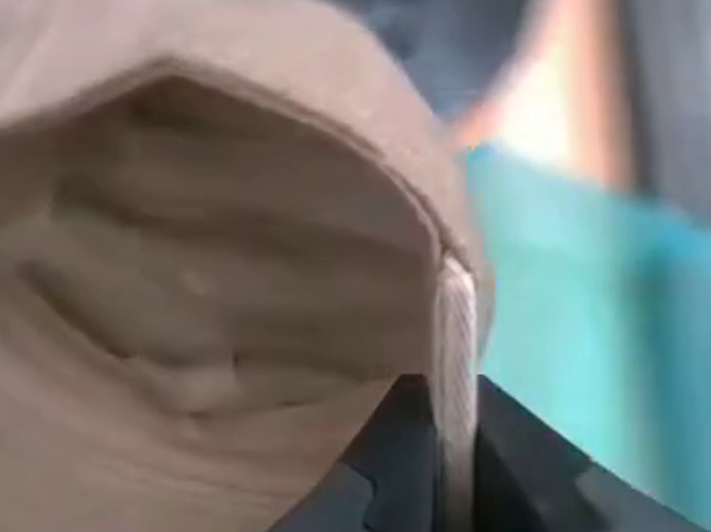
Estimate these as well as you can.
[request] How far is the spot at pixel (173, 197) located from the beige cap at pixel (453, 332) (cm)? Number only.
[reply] 9
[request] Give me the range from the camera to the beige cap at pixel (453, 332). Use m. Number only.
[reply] 0.08
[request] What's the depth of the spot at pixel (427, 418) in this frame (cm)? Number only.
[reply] 8
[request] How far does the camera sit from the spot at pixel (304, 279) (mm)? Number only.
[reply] 146
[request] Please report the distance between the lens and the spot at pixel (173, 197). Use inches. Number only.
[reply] 6
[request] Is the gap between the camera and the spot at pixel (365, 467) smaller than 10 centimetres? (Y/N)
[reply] Y.
